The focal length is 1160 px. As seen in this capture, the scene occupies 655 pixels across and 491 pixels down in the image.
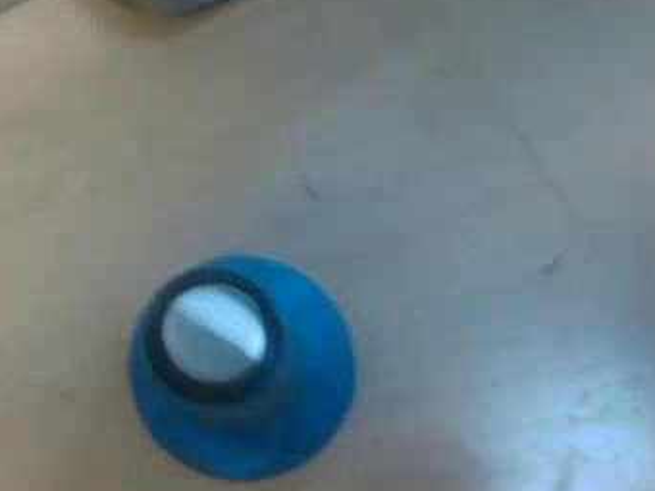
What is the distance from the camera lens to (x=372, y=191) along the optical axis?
28.5cm

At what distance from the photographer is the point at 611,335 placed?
278 mm

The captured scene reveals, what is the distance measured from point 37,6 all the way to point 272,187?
7.0 cm

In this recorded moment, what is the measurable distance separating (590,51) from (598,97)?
1.2 centimetres

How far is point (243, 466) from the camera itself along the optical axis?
0.257m

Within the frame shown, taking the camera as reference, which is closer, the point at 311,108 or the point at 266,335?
the point at 266,335

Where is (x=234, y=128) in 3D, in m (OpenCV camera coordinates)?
(-0.022, -0.028, 0.288)

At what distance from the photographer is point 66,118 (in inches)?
11.31

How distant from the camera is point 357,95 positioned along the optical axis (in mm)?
290

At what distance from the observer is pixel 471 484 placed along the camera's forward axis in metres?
0.269

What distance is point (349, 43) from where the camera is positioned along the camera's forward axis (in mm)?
293

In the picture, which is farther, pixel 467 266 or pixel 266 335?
pixel 467 266

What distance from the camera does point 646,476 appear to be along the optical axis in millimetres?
270

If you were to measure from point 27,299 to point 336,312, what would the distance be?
0.070 m

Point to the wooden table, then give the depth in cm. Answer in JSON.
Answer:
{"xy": [582, 409], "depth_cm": 27.4}

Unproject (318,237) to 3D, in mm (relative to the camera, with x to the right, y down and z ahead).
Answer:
(-2, -2, 282)

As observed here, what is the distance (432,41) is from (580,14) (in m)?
0.039

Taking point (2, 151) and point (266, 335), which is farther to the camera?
point (2, 151)
